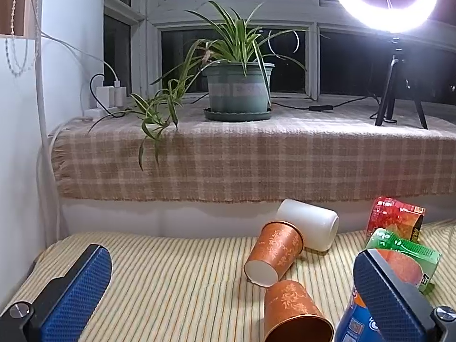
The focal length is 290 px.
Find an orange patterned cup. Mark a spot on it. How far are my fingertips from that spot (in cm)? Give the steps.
Where the fingertips would meet: pixel (229, 244), depth ≈ 13.1 cm
Orange patterned cup: pixel (280, 242), depth ≈ 39.9 cm
Forward = object depth - fingertip depth = 39.9 - 13.1 = 26.8 cm
Right of the fingertips ≈ 7.1 cm
Down from the fingertips ≈ 7.0 cm
Distance = √(forward² + right² + down²) = √(26.8² + 7.1² + 7.0²) = 28.6 cm
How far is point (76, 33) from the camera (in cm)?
57.7
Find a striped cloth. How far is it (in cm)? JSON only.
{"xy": [176, 326], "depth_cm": 31.7}
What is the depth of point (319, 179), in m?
0.509
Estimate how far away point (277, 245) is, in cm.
39.3
